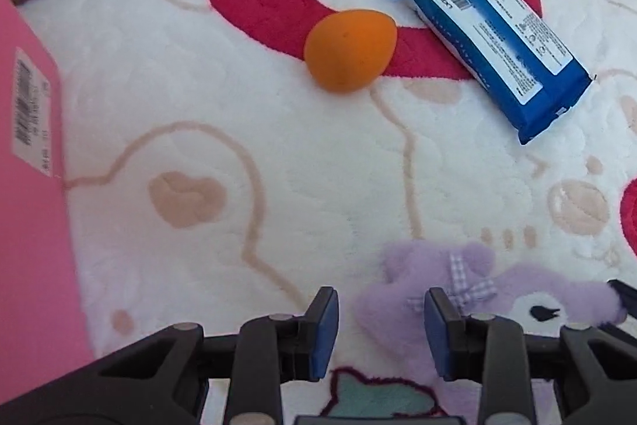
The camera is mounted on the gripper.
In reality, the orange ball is 44 mm wide.
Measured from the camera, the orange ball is 192 mm away.
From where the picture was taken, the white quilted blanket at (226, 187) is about 192 mm away.
